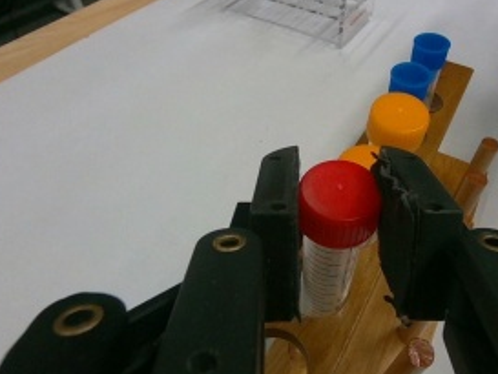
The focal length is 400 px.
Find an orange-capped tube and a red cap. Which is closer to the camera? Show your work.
Orange-capped tube: at (398, 117), depth ≈ 13.6 cm
Red cap: at (340, 199), depth ≈ 8.7 cm
Depths: 8.7 < 13.6
Answer: red cap
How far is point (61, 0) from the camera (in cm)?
174.0
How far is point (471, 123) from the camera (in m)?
0.33
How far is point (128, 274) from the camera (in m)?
0.23
